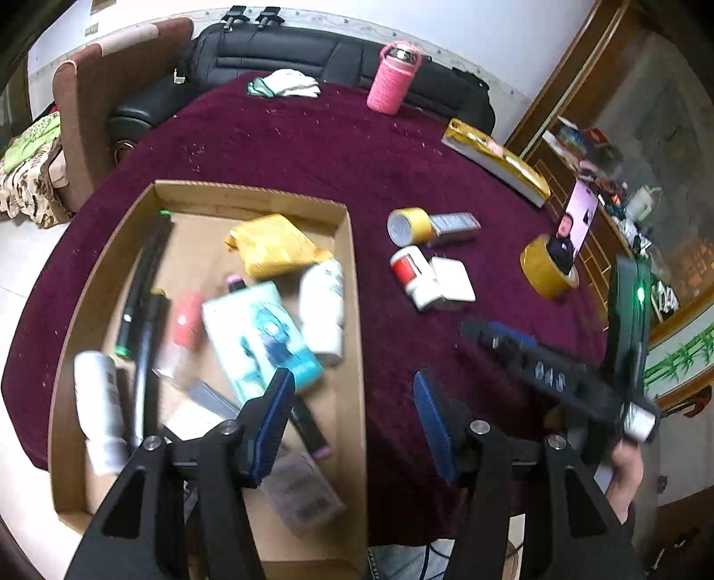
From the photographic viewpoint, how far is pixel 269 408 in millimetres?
87

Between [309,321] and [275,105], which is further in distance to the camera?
[275,105]

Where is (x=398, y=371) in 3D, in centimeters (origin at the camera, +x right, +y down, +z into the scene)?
(3.8, 6.0, 22.7)

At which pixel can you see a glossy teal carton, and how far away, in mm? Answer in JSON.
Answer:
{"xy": [261, 335], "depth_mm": 160}

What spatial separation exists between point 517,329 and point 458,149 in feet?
1.45

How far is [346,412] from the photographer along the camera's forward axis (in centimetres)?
17.5

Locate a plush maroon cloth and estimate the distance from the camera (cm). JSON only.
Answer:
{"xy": [313, 147], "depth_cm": 36.7}

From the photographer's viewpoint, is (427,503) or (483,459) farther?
(427,503)

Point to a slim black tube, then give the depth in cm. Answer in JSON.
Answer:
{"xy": [145, 286], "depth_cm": 17.4}

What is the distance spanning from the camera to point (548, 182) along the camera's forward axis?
3.489ft

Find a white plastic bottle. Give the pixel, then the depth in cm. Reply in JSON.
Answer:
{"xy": [322, 308], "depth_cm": 19.3}

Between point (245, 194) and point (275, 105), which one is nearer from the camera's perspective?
point (245, 194)

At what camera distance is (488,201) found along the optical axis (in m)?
0.46

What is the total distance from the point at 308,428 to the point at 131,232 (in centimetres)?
22.3

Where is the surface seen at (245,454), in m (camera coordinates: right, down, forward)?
(-0.032, 0.045, 0.067)

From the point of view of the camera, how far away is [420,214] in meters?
0.29

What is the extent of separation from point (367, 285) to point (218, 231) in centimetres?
15.6

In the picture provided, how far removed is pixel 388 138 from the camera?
458 millimetres

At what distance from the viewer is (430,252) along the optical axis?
0.32 meters

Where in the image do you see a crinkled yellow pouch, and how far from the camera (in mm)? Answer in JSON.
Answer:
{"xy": [272, 246], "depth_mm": 205}

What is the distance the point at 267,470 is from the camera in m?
0.07

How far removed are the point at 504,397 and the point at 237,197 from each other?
1.103 feet

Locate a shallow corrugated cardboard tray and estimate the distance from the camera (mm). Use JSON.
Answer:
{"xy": [355, 312], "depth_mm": 197}
